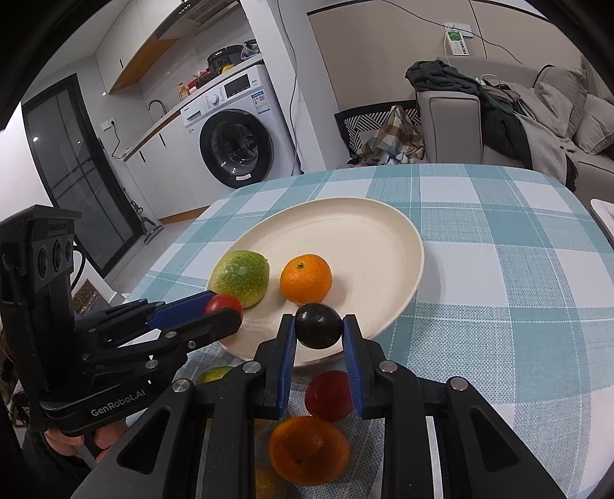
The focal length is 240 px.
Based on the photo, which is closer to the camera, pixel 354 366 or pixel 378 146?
pixel 354 366

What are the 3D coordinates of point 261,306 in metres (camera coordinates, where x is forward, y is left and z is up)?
(0.204, 0.051, -0.037)

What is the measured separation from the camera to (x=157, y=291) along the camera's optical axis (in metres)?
0.288

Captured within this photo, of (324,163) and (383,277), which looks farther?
(324,163)

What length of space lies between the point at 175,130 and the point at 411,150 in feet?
4.978

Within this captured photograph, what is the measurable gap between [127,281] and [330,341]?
205.7cm

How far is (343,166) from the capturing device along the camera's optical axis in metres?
1.355

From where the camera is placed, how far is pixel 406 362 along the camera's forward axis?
0.135 m

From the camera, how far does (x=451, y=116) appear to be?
56.2cm

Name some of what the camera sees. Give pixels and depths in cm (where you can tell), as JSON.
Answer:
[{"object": "dark plum", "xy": [318, 326], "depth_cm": 11.4}, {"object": "green citrus", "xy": [215, 374]}, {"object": "red fruit", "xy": [328, 395], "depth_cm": 11.0}, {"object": "orange fruit", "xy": [309, 449], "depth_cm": 8.3}, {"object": "cream plate", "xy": [368, 238], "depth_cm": 22.6}, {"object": "green-yellow fruit", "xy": [240, 278], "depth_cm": 17.7}]

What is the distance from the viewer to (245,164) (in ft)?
3.986

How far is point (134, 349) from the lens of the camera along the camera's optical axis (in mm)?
90

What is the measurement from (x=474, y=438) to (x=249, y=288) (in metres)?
0.174

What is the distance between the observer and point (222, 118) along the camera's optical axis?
95.9 cm

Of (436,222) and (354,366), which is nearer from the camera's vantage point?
(354,366)

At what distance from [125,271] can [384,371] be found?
2345 millimetres

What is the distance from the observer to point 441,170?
12.08 inches

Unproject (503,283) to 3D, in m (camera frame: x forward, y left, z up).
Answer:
(0.147, -0.150, -0.015)
